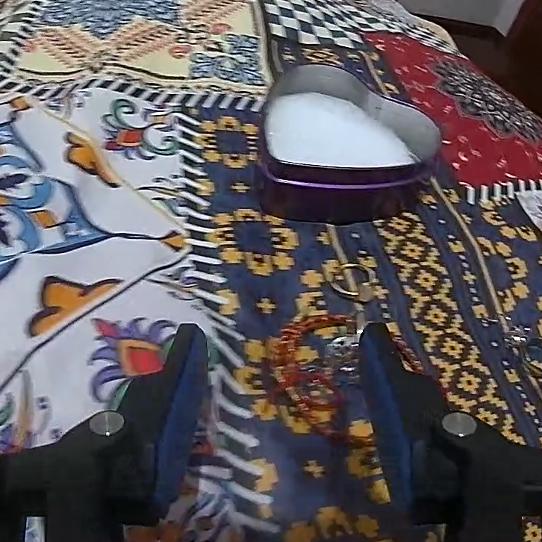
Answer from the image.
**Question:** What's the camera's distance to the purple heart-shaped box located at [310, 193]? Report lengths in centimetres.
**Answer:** 21.0 cm

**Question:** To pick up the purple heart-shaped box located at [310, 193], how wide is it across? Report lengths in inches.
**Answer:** 3.4 in

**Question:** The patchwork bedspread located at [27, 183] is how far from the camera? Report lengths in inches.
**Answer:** 6.8 in

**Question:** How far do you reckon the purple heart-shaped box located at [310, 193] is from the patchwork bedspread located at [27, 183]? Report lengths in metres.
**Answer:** 0.126 m

